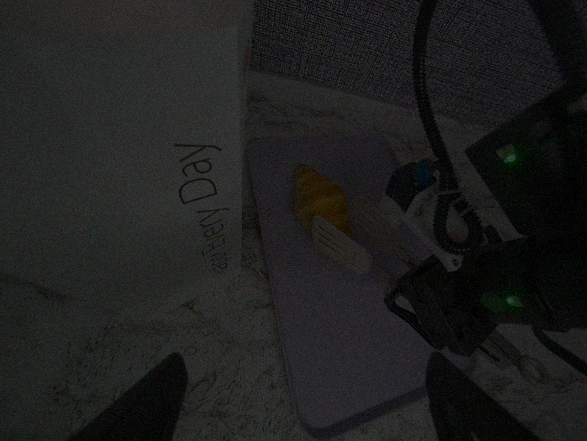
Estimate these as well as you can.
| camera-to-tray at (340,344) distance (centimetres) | 31.1 |
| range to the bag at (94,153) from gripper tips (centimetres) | 10.6 |
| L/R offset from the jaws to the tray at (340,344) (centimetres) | 4.9 to the right |
